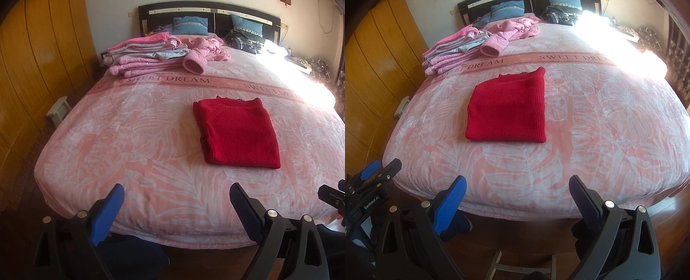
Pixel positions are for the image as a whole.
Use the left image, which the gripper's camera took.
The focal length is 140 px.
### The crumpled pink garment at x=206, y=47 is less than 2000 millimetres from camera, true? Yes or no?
yes

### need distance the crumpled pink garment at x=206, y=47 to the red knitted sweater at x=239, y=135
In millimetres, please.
I'd say 860 millimetres.

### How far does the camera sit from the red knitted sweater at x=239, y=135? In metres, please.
Depth: 0.334 metres.

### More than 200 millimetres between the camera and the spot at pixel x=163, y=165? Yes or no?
yes

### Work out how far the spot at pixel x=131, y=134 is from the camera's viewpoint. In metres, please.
Somewhere near 0.412 metres.

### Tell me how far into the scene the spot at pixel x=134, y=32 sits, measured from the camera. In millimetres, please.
Approximately 1561 millimetres.

